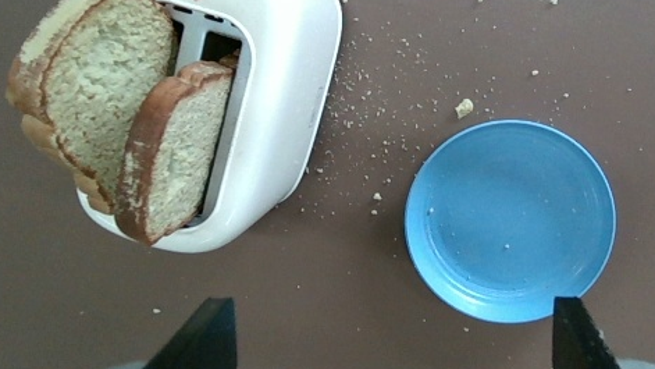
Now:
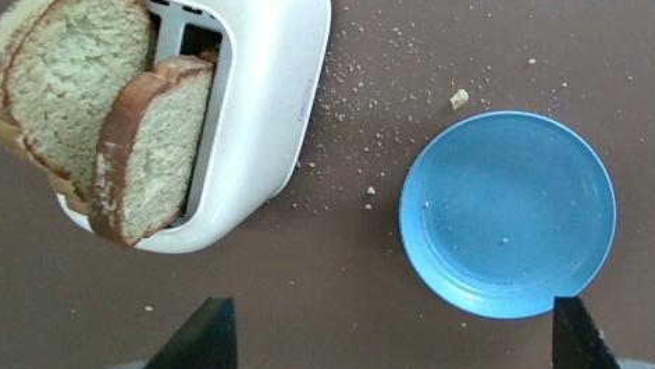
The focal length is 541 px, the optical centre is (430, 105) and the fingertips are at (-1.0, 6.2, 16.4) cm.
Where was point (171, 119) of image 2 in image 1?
[193, 121]
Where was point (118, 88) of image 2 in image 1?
[142, 91]
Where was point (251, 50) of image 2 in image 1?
[268, 58]
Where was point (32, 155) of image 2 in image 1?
[63, 153]
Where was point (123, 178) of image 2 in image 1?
[149, 176]
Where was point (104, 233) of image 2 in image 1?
[129, 229]
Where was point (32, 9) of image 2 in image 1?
[70, 14]
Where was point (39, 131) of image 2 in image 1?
[70, 131]
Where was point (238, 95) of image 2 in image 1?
[256, 100]
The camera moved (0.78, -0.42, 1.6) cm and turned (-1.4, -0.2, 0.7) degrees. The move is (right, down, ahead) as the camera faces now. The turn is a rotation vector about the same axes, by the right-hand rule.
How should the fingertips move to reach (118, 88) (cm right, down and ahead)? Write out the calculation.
In image 1: (142, 91)
Lens distortion: small
With the camera's turn undone = (142, 91) rotated by (1.4, 0.2, -0.7) degrees = (144, 81)
Parallax in x = 144 − 118 = 26 px
Pixels from centre = 144 − 430 = -286 px
Depth = (focal length × move right − pixels from centre × move ahead) / parallax = (541 × 0.78 − (-286) × 1.6) / 26 = (421.98 − (-457.6)) / 26 = 879.58 / 26 = 33.8 cm
Right of the camera ≈ -19.7 cm
Down from the camera ≈ -1.1 cm
From the fingertips = (right, down, depth) − fingertips = (-19.7, -1.1, 33.8) − (-1.0, 6.2, 16.4) = (-18.7, -7.3, 17.4) cm
Between the fingers? no
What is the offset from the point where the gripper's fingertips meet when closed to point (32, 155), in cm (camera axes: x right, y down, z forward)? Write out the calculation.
In image 1: (63, 153)
Lens distortion: small
With the camera's turn undone = (63, 153) rotated by (1.4, 0.2, -0.7) degrees = (67, 144)
Parallax in x = 67 − 32 = 35 px
Pixels from centre = 67 − 430 = -363 px
Depth = (focal length × move right − pixels from centre × move ahead) / parallax = (541 × 0.78 − (-363) × 1.6) / 35 = (421.98 − (-580.8)) / 35 = 1002.78 / 35 = 28.7 cm
Right of the camera ≈ -21.5 cm
Down from the camera ≈ 2.7 cm
From the fingertips = (right, down, depth) − fingertips = (-21.5, 2.7, 28.7) − (-1.0, 6.2, 16.4) = (-20.5, -3.5, 12.3) cm
Between the fingers? no
